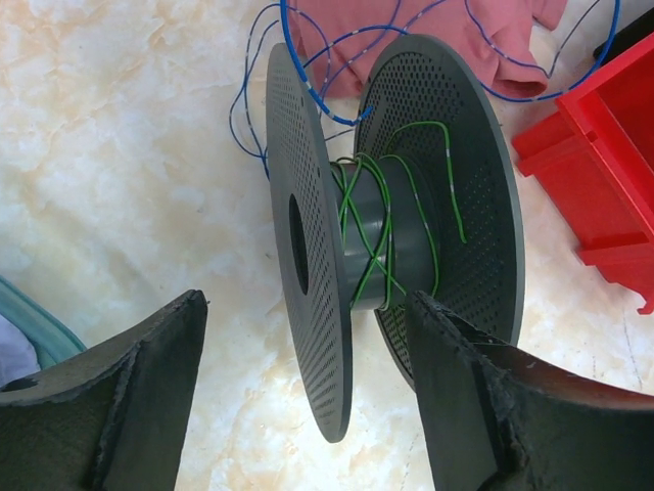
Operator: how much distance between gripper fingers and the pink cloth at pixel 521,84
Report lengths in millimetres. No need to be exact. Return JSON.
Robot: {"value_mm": 315}
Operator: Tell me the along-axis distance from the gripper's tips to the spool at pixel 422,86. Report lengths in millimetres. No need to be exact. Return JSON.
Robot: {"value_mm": 106}
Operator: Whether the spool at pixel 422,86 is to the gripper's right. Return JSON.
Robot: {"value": true}
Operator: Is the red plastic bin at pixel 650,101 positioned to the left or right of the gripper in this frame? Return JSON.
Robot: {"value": "right"}
